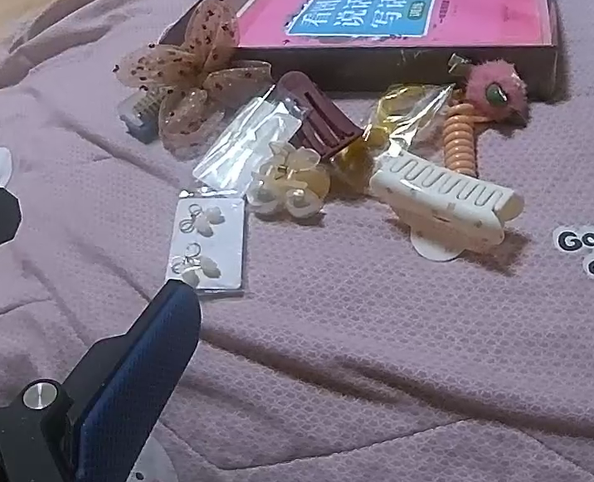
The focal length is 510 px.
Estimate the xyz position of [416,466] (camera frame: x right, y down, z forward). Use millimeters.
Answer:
(47, 102, 206)

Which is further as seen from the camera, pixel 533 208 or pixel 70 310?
pixel 70 310

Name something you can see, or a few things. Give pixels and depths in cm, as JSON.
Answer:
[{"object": "earring card", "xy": [208, 245], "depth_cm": 27.5}, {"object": "dotted fabric bow", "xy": [190, 75], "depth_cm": 34.1}]

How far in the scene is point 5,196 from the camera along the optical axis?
0.161 metres

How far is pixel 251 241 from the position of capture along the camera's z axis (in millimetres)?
283

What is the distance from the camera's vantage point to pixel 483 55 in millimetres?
288

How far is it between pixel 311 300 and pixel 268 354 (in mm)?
34

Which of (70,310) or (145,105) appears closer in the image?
(70,310)

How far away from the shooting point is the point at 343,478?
0.704 ft

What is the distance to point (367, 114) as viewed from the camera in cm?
32.4

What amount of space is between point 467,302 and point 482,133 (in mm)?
117

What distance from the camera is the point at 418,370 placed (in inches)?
8.44

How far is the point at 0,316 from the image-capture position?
29.2 centimetres

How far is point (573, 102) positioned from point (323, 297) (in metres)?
0.203

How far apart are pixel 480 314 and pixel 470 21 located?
0.867 ft

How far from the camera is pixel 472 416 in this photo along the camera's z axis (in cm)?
20.3

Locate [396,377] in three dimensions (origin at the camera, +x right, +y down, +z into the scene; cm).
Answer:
(4.1, 6.1, 21.6)

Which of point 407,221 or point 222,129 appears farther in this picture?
point 222,129
